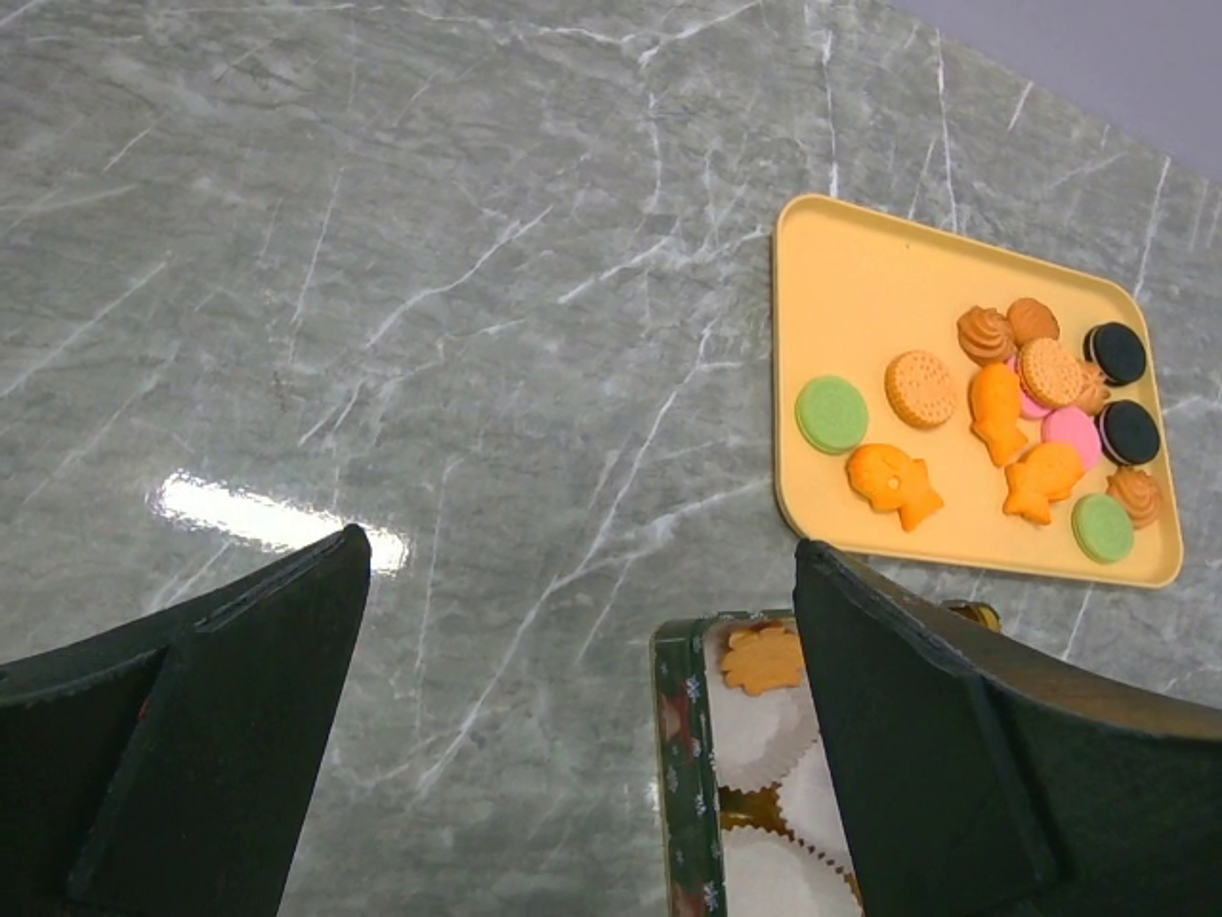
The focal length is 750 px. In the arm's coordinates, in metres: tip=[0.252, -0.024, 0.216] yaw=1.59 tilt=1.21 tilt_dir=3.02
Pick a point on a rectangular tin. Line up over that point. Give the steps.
Rectangular tin: at (673, 784)
Spot straight below the gripper: (435, 629)
Offset right in the image ≈ 0.110 m
Offset up in the image ≈ -0.066 m
Image right, in the arm's axes = (cos(yaw), sin(yaw)) = (cos(1.59), sin(1.59)) = (-0.019, 1.000)
Image up, in the arm's axes = (-sin(yaw), cos(yaw)) = (-1.000, -0.019)
Move = offset right · image right + offset up · image up = 0.110 · (-0.019, 1.000) + (-0.066) · (-1.000, -0.019) = (0.064, 0.111) m
New position = tip + move = (0.252, -0.024) + (0.064, 0.111) = (0.316, 0.087) m
Length of the move = √(0.064² + 0.111²) = 0.128 m
Lined up already (within 0.02 m)? 0.128 ≥ 0.02, so no
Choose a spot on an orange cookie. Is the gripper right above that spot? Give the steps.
Orange cookie: at (764, 660)
Spot straight below the gripper: (435, 629)
Offset right in the image ≈ 0.154 m
Offset up in the image ≈ -0.011 m
Image right, in the arm's axes = (cos(yaw), sin(yaw)) = (cos(1.59), sin(1.59)) = (-0.019, 1.000)
Image up, in the arm's axes = (-sin(yaw), cos(yaw)) = (-1.000, -0.019)
Move = offset right · image right + offset up · image up = 0.154 · (-0.019, 1.000) + (-0.011) · (-1.000, -0.019) = (0.008, 0.154) m
New position = tip + move = (0.252, -0.024) + (0.008, 0.154) = (0.260, 0.130) m
Length of the move = √(0.008² + 0.154²) = 0.154 m
Lined up (within 0.02 m)? 0.154 ≥ 0.02, so no
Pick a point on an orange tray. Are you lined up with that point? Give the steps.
Orange tray: at (860, 287)
Spot straight below the gripper: (435, 629)
Offset right in the image ≈ 0.244 m
Offset up in the image ≈ 0.219 m
Image right, in the arm's axes = (cos(yaw), sin(yaw)) = (cos(1.59), sin(1.59)) = (-0.019, 1.000)
Image up, in the arm's axes = (-sin(yaw), cos(yaw)) = (-1.000, -0.019)
Move = offset right · image right + offset up · image up = 0.244 · (-0.019, 1.000) + 0.219 · (-1.000, -0.019) = (-0.224, 0.240) m
New position = tip + move = (0.252, -0.024) + (-0.224, 0.240) = (0.028, 0.216) m
Length of the move = √((-0.224)² + 0.240²) = 0.328 m
Lined up (within 0.02 m)? 0.328 ≥ 0.02, so no
